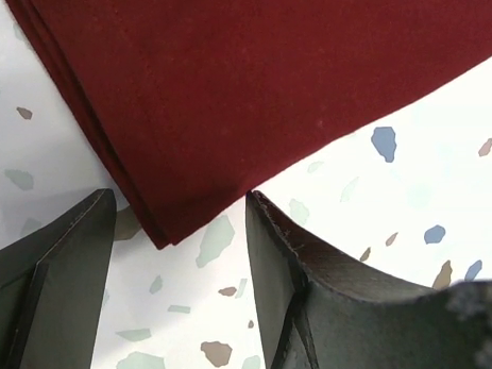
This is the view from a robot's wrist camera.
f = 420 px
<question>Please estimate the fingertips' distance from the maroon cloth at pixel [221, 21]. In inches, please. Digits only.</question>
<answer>2.5</answer>
